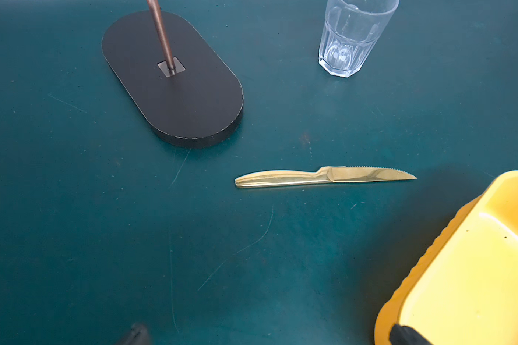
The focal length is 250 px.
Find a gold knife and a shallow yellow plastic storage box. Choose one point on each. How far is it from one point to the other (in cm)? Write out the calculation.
Gold knife: pixel (271, 178), depth ≈ 27.9 cm
Shallow yellow plastic storage box: pixel (514, 293), depth ≈ 25.8 cm
Offset in the image plane ≈ 27.9 cm
Depth offset = 27.9 - 25.8 = 2.1 cm
Distance = sqrt(offset in the image plane^2 + depth offset^2) = sqrt(27.9^2 + 2.1^2) = 28.0 cm
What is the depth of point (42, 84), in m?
0.295
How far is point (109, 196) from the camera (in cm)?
25.2
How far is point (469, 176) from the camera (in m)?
0.313
